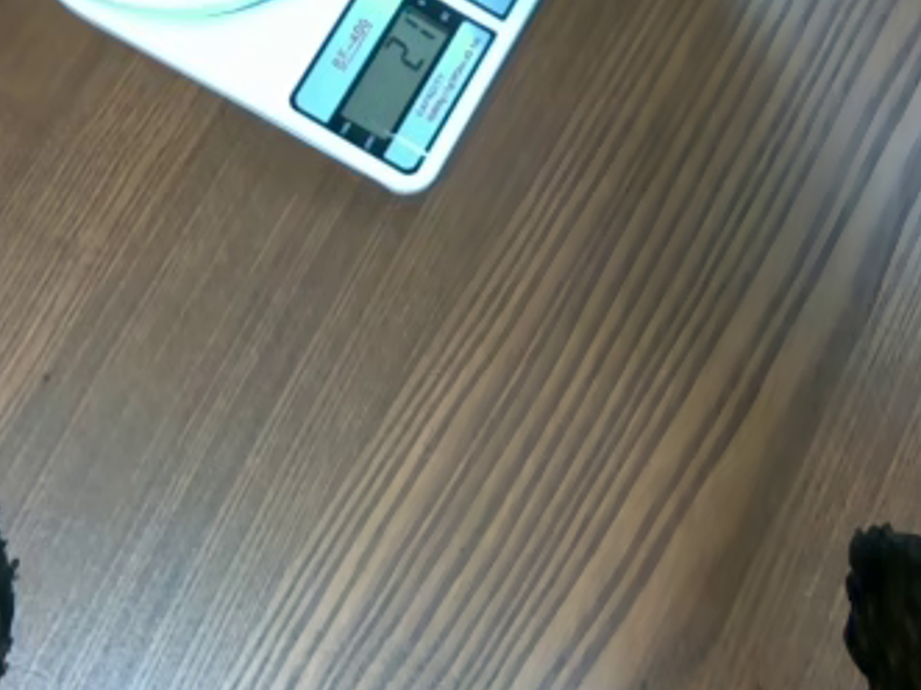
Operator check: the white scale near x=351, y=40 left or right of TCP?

left

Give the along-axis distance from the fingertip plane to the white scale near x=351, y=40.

around 27.4cm

